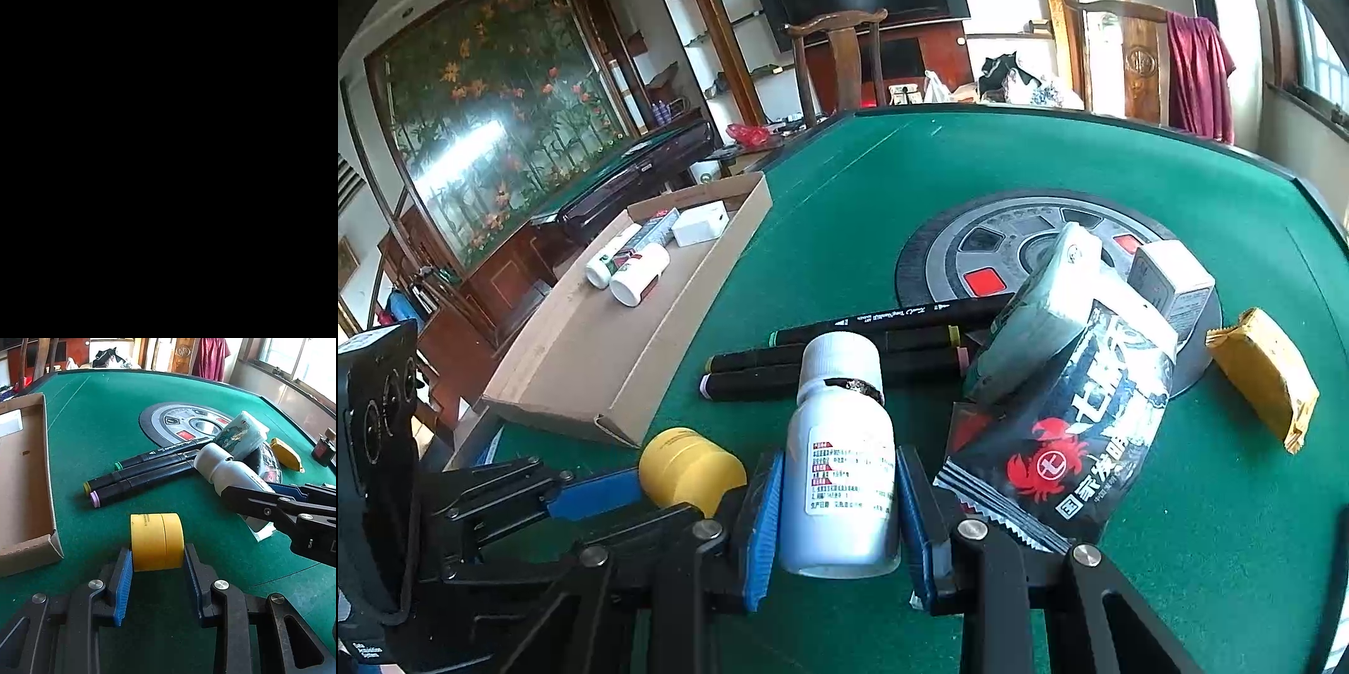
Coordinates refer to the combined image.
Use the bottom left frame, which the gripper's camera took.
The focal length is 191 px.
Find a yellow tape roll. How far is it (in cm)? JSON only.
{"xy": [156, 540], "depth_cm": 11.2}
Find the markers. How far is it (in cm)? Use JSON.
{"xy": [144, 475], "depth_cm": 18.4}
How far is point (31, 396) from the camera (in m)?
0.24
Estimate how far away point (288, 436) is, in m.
0.39
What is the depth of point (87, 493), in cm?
16.6
